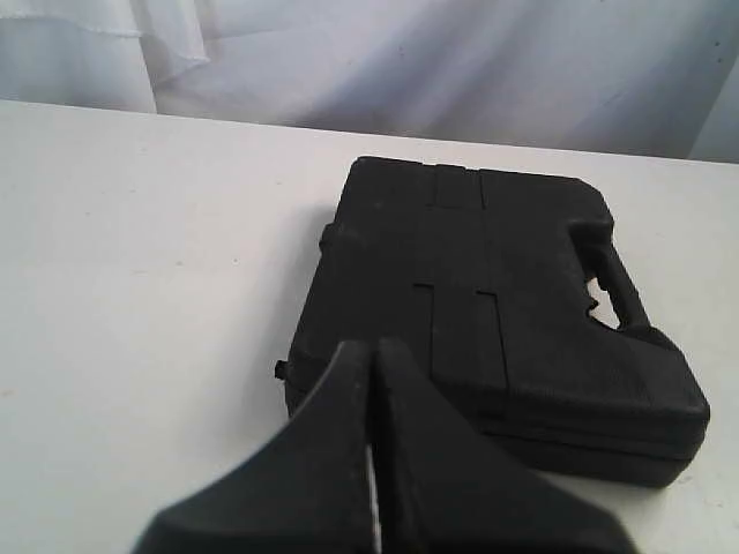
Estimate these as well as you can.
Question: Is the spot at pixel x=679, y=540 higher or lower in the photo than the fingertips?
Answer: In the photo, the spot at pixel x=679, y=540 appears lower than the fingertips.

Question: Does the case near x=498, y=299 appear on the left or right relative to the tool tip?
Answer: Compared with the jaws, the case near x=498, y=299 is off to the right.

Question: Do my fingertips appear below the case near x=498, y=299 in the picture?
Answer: Yes.

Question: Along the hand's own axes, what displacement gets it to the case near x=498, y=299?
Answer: The TCP reaches the case near x=498, y=299 after a tool-frame translation of 3.0 inches to the right, 2.9 inches down and 8.1 inches forward.

